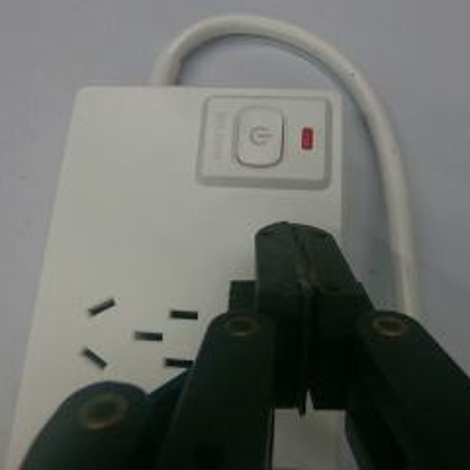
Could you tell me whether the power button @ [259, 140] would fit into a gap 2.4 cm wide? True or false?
true
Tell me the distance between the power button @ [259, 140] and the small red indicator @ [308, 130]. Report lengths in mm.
14 mm
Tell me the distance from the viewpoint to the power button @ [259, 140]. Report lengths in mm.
122 mm
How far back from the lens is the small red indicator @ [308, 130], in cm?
12.2 cm
